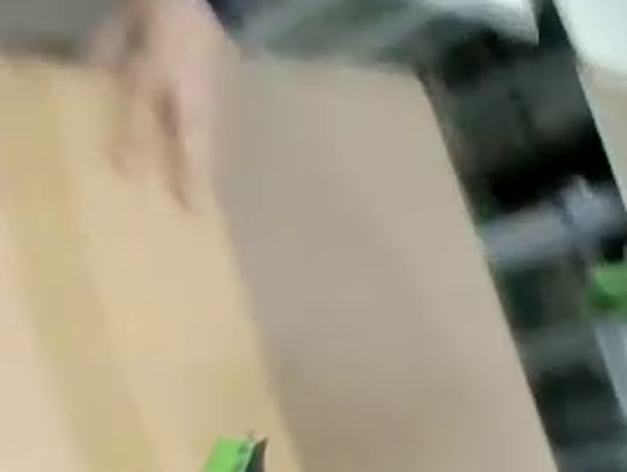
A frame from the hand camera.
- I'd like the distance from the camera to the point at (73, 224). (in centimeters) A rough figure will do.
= 43
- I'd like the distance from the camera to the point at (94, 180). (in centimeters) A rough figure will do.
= 45
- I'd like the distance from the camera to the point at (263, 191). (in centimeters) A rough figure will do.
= 72
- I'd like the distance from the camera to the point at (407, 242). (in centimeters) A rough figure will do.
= 86
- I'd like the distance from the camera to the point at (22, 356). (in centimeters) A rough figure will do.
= 38
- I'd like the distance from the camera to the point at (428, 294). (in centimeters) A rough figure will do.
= 86
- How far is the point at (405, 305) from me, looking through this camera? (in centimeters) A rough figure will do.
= 82
